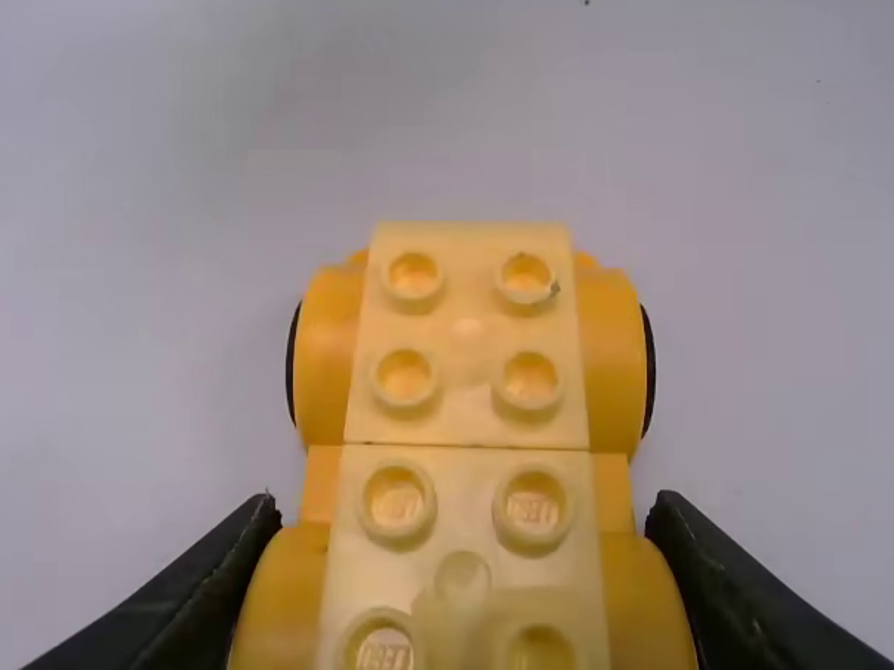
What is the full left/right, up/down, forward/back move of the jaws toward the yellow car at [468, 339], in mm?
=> 2 mm right, 34 mm up and 2 mm forward
